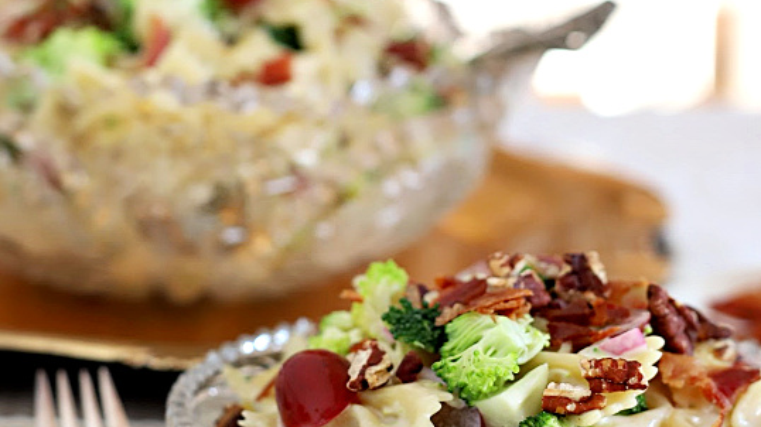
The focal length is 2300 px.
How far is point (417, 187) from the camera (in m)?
0.792
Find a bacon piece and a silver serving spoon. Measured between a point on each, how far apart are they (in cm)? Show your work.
Bacon piece: pixel (705, 385), depth ≈ 57.1 cm
Silver serving spoon: pixel (533, 40), depth ≈ 76.7 cm
Gap across the image ≈ 10.5 cm
Depth gap = 76.7 − 57.1 = 19.6 cm
Straight-line distance = √(gap across the image² + depth gap²) = √(10.5² + 19.6²) = 22.2 cm
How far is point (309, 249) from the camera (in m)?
0.779
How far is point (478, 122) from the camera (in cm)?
81.2
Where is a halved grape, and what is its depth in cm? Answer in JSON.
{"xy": [311, 389], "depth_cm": 56.0}
